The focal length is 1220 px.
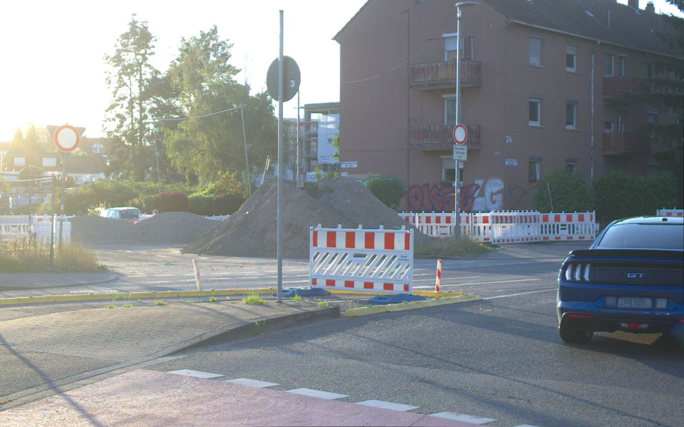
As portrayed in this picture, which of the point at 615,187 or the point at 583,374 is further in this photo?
the point at 615,187

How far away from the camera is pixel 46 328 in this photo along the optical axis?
13297 mm

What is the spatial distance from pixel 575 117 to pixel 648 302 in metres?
47.6

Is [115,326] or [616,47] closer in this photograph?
[115,326]

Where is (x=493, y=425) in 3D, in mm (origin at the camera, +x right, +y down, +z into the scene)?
(1079, 1506, 8546)

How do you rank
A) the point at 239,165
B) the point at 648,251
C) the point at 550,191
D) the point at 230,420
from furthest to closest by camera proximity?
the point at 239,165
the point at 550,191
the point at 648,251
the point at 230,420

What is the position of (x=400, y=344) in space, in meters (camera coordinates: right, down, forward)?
(0.65, 1.42, 12.91)

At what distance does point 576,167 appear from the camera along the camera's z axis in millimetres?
52147

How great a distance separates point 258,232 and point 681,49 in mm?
28771

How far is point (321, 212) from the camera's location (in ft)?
119

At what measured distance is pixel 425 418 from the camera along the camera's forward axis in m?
8.70

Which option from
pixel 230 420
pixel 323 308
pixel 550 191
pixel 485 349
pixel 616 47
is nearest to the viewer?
pixel 230 420

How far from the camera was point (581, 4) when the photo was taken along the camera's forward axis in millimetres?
63453

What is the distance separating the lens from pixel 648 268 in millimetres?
11332

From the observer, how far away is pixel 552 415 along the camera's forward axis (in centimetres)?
893

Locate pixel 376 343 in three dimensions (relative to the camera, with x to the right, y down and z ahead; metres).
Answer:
(0.39, 1.42, 12.95)

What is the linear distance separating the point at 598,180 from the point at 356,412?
171ft

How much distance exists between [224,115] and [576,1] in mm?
24867

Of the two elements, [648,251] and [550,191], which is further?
[550,191]

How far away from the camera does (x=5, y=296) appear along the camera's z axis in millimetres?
18929

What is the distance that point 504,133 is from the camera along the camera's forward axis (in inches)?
2127

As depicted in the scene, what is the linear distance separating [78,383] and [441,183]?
4672 centimetres

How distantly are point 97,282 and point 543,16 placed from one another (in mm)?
37790
